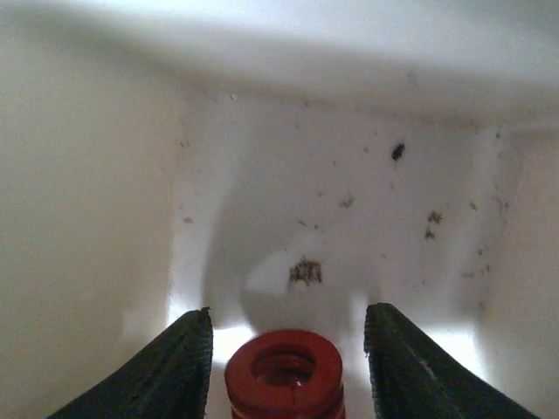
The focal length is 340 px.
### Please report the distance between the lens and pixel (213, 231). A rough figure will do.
about 10 centimetres

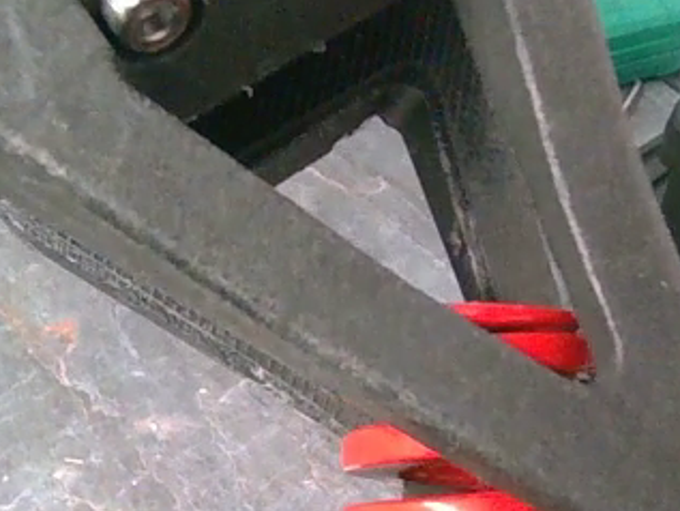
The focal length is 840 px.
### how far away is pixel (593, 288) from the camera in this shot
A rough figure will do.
about 7 centimetres

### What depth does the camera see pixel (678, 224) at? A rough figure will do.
about 39 centimetres

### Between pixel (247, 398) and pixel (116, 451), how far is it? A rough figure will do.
about 6 centimetres

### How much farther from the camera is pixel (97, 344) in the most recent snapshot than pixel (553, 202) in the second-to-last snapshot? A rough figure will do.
33 centimetres

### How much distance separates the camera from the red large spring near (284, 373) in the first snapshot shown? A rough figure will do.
about 10 centimetres

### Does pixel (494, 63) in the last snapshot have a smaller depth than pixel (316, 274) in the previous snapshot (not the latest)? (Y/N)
Y

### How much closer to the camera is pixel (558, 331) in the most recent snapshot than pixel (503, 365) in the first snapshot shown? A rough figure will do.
2 centimetres

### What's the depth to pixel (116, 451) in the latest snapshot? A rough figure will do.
about 38 centimetres

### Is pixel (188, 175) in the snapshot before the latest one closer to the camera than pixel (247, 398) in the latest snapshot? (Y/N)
Y

